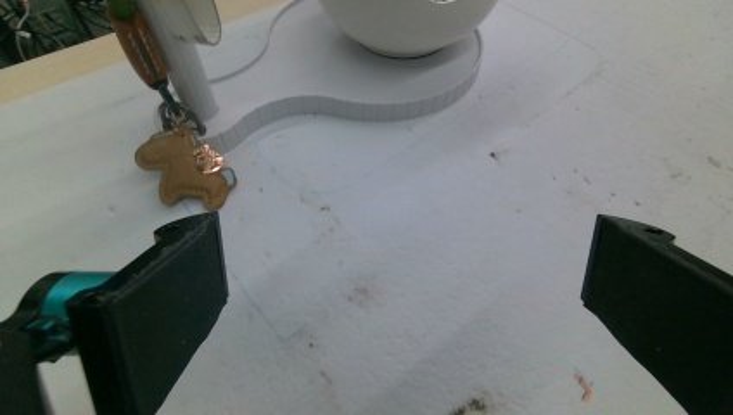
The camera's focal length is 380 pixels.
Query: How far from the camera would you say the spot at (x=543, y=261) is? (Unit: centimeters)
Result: About 20 centimeters from the camera.
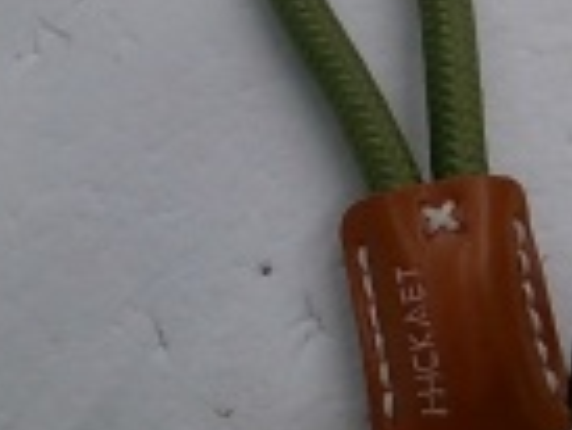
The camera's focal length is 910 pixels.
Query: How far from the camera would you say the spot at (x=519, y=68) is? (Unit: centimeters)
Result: About 14 centimeters from the camera.
